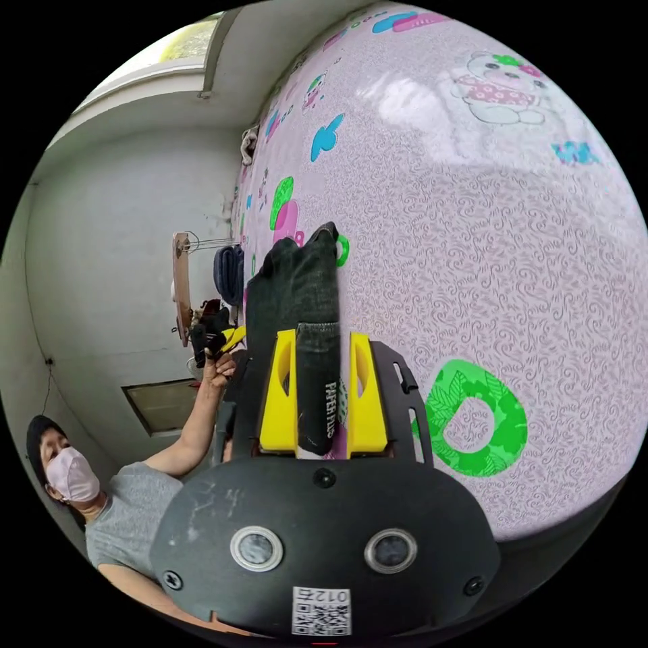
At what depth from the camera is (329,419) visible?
20.1 cm

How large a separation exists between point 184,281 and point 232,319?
39.7cm

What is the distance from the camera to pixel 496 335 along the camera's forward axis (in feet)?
0.27

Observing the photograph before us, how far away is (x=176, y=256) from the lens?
707 millimetres

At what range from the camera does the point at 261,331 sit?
1.094 ft

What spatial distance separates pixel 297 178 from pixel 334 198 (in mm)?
156

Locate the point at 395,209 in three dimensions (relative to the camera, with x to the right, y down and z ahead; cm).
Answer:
(5.8, -10.0, 13.2)

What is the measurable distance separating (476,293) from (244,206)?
3.472 ft

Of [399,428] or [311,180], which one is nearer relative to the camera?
[399,428]

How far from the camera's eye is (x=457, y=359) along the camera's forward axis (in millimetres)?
105

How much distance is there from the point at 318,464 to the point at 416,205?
16.6 cm

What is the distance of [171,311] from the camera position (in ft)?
4.18

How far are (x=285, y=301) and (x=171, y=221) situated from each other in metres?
1.55

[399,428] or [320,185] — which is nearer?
[399,428]

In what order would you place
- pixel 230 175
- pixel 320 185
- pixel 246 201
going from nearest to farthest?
pixel 320 185, pixel 246 201, pixel 230 175

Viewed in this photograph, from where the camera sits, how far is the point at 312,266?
187 mm

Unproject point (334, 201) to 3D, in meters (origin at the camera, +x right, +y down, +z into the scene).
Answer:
(0.011, -0.154, 0.196)

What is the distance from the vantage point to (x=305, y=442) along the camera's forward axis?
20.9 cm

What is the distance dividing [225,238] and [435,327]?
1.62m

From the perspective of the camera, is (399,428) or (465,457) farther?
(465,457)

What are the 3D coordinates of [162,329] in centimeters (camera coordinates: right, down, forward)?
(-140.5, -1.5, 128.5)

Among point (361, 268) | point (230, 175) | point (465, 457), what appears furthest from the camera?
point (230, 175)

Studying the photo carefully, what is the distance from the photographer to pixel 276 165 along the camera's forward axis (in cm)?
37.5
